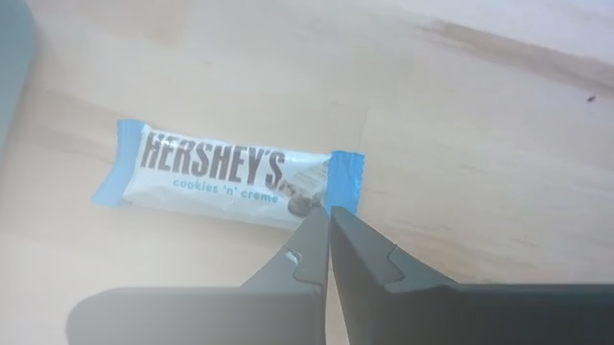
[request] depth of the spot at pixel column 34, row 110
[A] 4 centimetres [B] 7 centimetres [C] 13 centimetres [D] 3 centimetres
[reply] [C]
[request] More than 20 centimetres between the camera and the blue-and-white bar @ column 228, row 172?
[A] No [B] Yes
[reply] [A]
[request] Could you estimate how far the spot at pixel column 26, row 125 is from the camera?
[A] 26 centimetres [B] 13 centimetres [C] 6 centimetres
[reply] [B]
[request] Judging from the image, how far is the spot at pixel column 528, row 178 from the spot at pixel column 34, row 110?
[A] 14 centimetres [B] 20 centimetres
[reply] [B]
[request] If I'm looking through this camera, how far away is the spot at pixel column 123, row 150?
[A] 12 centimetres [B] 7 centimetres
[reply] [A]
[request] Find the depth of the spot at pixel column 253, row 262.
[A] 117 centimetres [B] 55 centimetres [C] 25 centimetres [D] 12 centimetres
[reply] [D]
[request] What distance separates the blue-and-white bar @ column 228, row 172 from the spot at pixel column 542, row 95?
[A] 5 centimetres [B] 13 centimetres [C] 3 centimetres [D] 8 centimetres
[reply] [B]
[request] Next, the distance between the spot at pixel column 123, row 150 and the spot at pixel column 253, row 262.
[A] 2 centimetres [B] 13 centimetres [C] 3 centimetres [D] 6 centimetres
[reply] [D]
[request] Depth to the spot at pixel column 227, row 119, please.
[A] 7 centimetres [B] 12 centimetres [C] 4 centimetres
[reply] [B]
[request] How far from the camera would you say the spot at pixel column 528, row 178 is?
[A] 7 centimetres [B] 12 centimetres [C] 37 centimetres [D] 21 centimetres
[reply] [B]
